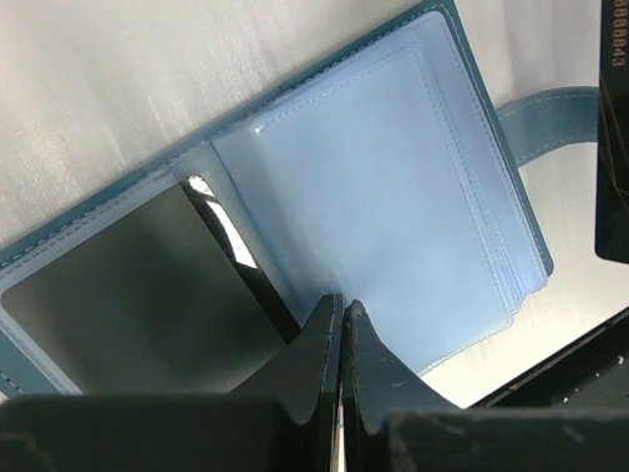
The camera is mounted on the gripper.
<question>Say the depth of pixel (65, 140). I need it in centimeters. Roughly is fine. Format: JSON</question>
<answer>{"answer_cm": 12}</answer>
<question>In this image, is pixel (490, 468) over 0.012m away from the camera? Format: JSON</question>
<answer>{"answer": true}</answer>
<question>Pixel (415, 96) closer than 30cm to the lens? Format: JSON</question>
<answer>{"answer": true}</answer>
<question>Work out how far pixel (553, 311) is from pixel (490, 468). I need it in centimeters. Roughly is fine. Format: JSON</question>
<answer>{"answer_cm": 17}</answer>
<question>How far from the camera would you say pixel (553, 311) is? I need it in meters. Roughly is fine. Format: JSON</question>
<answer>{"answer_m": 0.18}</answer>
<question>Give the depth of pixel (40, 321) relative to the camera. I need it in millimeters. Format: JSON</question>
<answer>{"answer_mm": 123}</answer>
